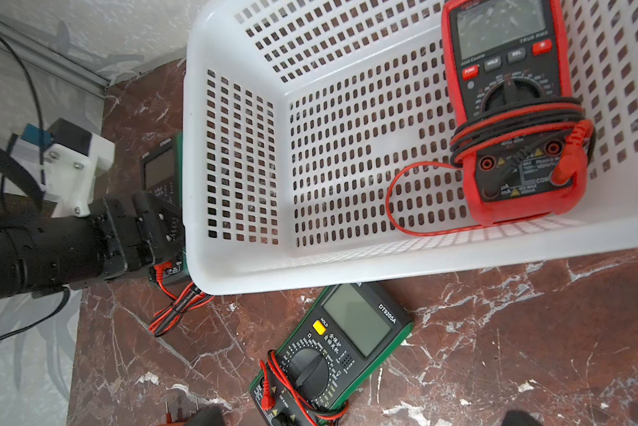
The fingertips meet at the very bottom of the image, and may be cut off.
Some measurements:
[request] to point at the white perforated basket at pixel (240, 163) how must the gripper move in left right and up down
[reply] 129 mm to the left and 29 mm up
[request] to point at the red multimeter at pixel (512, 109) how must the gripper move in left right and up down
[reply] 100 mm to the right and 81 mm up
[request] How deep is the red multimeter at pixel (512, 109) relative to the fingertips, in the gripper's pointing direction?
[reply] 153 mm
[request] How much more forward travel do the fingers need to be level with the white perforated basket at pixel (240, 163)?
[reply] 258 mm
